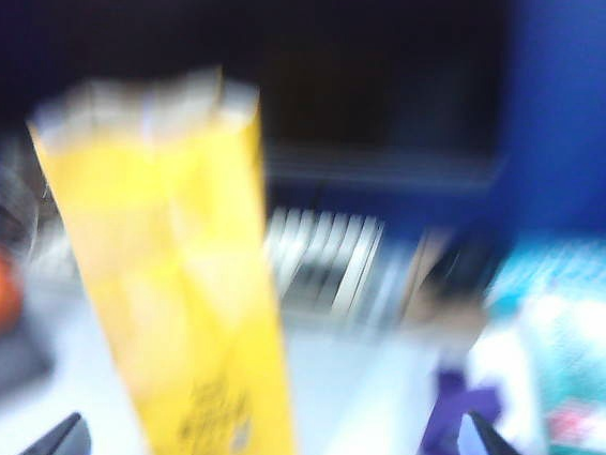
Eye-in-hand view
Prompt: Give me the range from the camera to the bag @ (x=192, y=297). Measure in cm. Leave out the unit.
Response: 27.4

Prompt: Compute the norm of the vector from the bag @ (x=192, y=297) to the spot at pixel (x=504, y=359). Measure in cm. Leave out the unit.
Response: 25.2

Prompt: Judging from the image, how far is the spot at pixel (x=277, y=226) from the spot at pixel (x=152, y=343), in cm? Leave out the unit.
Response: 40.5

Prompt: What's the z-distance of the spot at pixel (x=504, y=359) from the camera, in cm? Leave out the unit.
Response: 37.8

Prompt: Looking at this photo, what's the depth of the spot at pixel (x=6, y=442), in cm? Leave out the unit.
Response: 41.8

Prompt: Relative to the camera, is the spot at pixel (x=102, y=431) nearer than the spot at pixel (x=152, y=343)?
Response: nope

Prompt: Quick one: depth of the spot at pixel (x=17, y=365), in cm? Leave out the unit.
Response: 47.2

